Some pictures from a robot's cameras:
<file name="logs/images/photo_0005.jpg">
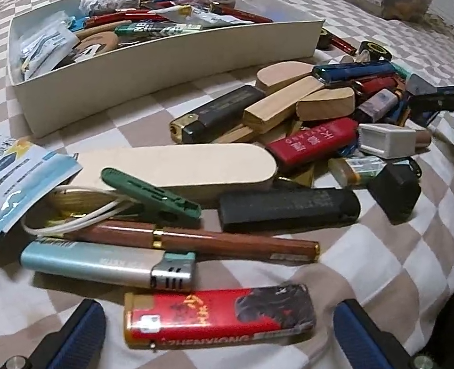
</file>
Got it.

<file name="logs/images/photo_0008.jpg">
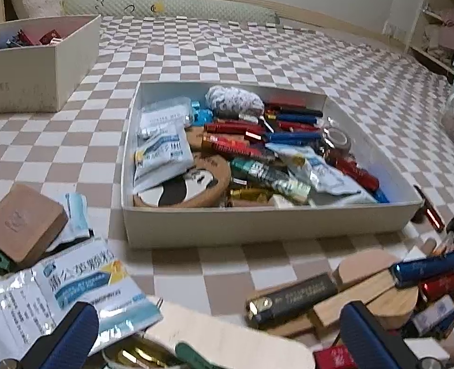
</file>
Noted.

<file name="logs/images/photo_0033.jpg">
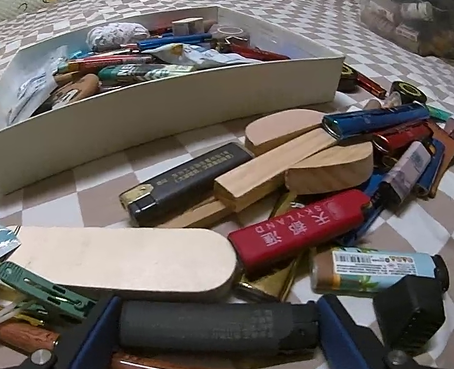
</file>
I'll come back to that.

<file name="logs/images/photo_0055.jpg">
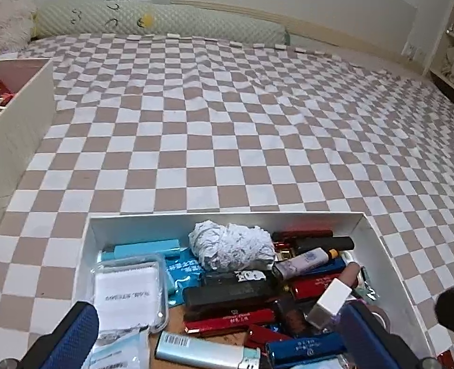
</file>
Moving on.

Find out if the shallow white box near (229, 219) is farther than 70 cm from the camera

no

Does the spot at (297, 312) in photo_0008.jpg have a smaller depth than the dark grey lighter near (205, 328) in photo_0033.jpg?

no

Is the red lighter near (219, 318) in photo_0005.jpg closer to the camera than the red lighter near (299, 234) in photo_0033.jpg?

yes

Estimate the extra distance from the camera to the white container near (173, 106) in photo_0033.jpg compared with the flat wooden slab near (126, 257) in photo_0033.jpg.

~7.9 cm

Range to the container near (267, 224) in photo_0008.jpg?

~23.8 cm

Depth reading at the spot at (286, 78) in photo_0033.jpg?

~22.6 cm

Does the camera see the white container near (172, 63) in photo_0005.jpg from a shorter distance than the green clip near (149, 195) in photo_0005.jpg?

no

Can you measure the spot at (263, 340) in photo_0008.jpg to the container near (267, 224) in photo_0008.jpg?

~9.6 cm

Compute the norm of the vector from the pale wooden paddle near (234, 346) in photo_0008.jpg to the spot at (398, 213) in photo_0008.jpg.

~22.3 cm

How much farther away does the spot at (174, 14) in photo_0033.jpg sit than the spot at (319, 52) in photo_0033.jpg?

~11.4 cm

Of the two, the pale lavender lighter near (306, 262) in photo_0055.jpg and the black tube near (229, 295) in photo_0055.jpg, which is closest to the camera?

the black tube

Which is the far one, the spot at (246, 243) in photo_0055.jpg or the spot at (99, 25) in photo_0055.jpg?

the spot at (99, 25) in photo_0055.jpg

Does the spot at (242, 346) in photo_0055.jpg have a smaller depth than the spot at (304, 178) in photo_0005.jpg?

no

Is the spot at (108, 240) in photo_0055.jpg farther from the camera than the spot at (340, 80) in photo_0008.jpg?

no

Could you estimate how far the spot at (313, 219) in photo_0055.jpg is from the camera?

~31.3 cm

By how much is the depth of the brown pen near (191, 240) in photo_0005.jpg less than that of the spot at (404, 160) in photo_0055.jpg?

42.0 cm

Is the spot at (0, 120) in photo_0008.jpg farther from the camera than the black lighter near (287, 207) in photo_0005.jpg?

yes

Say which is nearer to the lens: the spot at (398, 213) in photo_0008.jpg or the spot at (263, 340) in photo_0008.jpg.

the spot at (263, 340) in photo_0008.jpg

